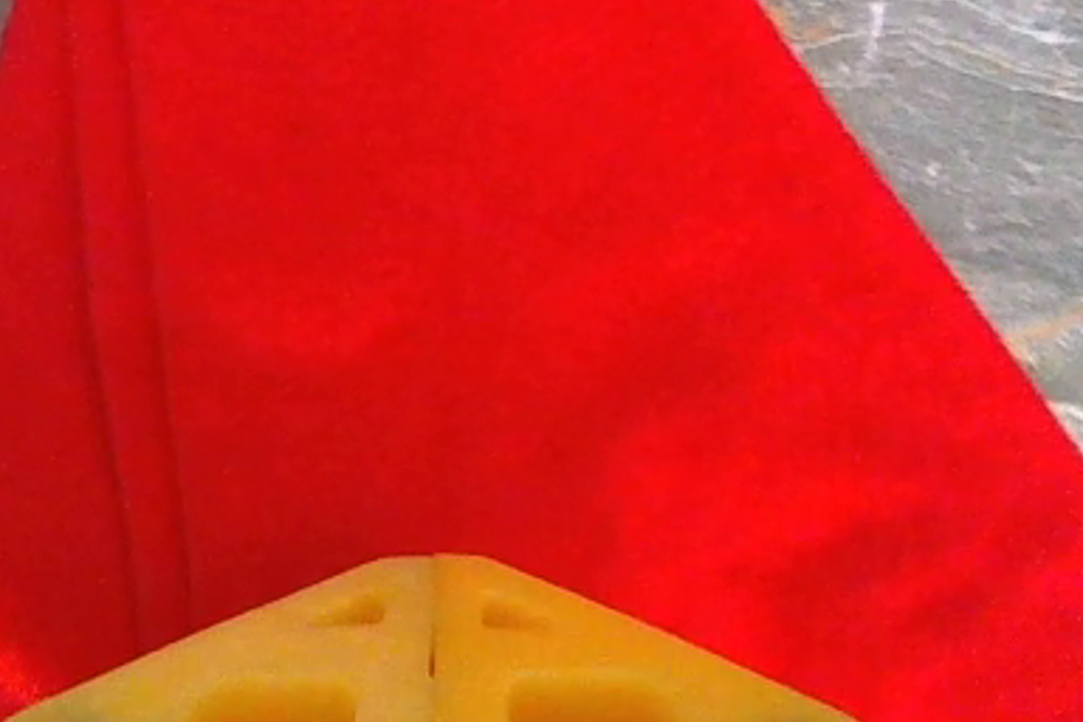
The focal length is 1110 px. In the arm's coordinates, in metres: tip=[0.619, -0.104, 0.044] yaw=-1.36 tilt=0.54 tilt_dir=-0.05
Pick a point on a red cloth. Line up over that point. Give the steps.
Red cloth: at (410, 204)
Where the gripper would land: (414, 590)
Error right in the image ≈ 0.000 m
Error up in the image ≈ 0.036 m
Image right, in the arm's axes = (cos(yaw), sin(yaw)) = (cos(-1.36), sin(-1.36)) = (0.209, -0.978)
Image up, in the arm's axes = (-sin(yaw), cos(yaw)) = (0.978, 0.209)
Move = error right · image right + error up · image up = 0.000 · (0.209, -0.978) + 0.036 · (0.978, 0.209) = (0.035, 0.008) m
New position = tip + move = (0.619, -0.104) + (0.035, 0.008) = (0.654, -0.096) m
Distance to move = √(0.035² + 0.008²) = 0.036 m
Lined up before the move (within 0.02 m)? 0.036 ≥ 0.02, so no
